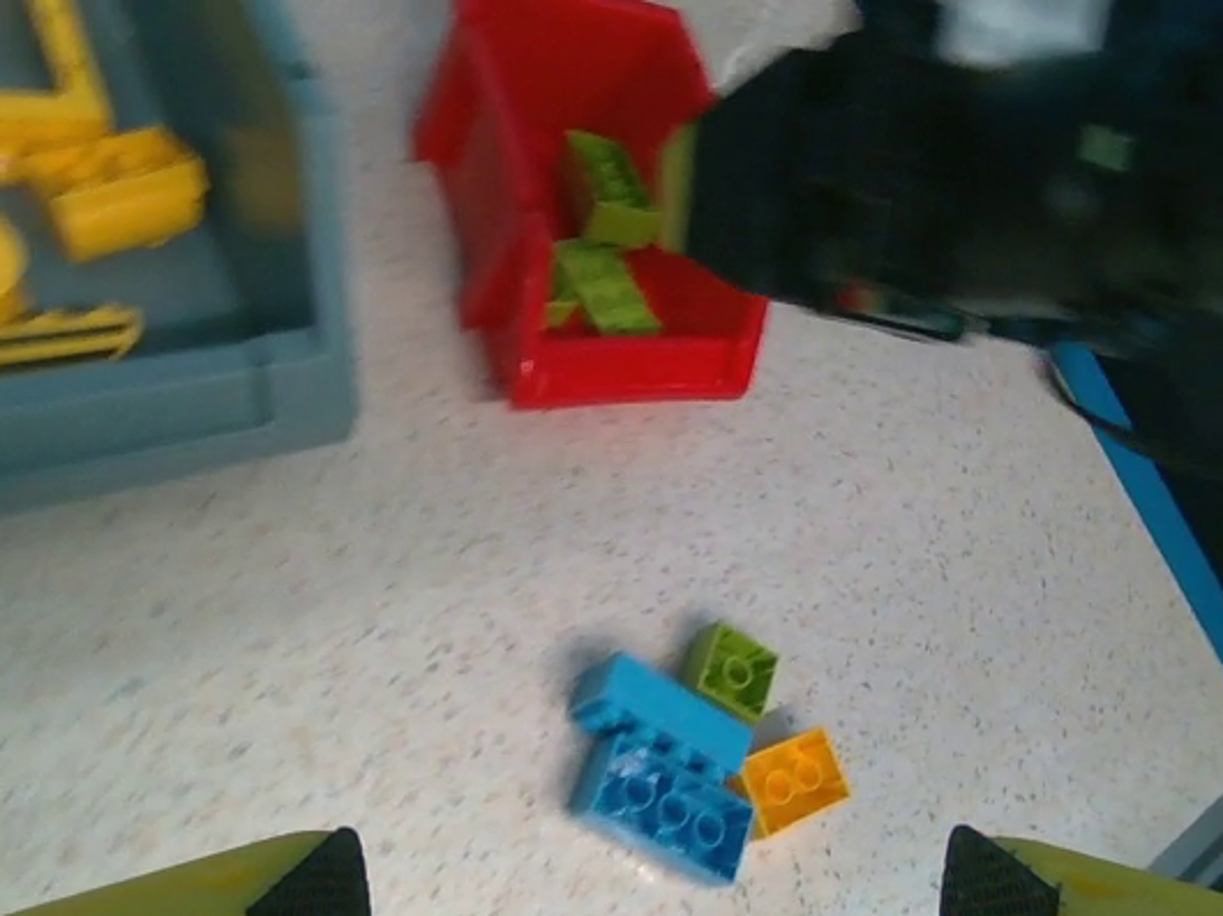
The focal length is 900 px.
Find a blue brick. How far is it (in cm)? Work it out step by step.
Position in the image: (640, 797)
Opposite edges: (587, 767), (745, 848)
Size in pixels = √((745 − 587)² + (848 − 767)²) = 178 px
True size ≈ 6.8 cm
Depth = focal length × true size ÷ size in pixels = 900 × 6.8 ÷ 178 = 34.4 cm
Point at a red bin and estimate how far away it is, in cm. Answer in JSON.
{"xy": [534, 70], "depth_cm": 41.5}
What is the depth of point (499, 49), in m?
0.398
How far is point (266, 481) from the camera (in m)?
0.327
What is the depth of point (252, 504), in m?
0.321
